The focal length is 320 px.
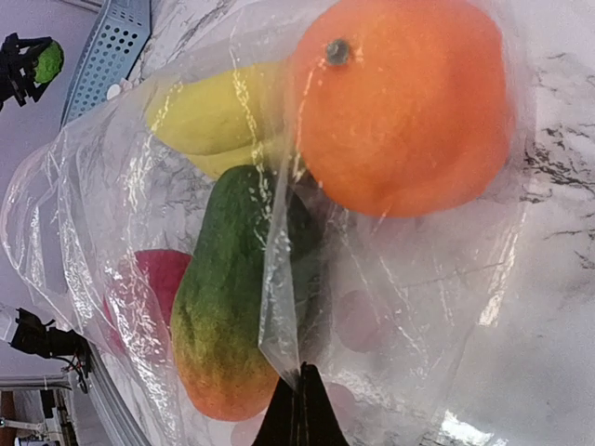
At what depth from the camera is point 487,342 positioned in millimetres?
96

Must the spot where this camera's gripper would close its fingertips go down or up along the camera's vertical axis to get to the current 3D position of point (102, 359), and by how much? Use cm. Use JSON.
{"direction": "down", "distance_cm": 16.5}

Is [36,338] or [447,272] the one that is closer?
[447,272]

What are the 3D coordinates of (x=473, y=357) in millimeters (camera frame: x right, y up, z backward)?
(69, -51, -99)

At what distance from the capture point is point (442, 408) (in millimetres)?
103

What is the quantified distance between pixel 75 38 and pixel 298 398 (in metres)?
0.91

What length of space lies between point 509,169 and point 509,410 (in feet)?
0.29

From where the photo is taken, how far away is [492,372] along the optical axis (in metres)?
0.09

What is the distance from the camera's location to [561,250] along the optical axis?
8.2 cm

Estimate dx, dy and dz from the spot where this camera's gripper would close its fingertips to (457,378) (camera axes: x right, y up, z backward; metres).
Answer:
(0.063, -0.009, -0.008)

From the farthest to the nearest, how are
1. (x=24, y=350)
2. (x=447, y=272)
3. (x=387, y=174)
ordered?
(x=24, y=350) → (x=447, y=272) → (x=387, y=174)

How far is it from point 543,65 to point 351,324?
137mm

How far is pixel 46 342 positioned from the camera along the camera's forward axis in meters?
0.47

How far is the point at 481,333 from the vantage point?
0.10m

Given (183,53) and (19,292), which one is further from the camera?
(19,292)

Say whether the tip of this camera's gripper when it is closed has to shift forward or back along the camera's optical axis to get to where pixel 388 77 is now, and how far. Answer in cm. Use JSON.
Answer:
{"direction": "back", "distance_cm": 1.7}

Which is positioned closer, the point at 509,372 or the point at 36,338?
the point at 509,372

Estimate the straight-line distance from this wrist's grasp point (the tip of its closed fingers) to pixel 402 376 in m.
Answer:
0.05

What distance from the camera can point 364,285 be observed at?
13.5 cm

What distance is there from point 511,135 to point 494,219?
33 millimetres

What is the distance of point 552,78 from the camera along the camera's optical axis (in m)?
0.09

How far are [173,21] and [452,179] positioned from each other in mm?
421

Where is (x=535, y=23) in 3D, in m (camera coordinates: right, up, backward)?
(0.101, 0.081, -0.087)

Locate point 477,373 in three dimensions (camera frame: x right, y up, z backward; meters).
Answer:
(0.070, -0.057, -0.097)

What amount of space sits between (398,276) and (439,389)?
0.166 ft

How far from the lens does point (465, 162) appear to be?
8.1 cm

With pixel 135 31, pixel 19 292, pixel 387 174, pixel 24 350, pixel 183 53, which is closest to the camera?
pixel 387 174
